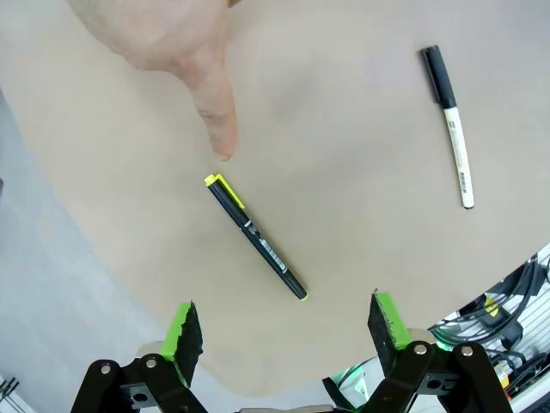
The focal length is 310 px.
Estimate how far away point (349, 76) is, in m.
0.21
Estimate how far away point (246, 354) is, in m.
0.30
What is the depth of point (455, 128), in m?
0.21
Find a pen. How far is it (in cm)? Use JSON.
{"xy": [216, 184], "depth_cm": 23.8}
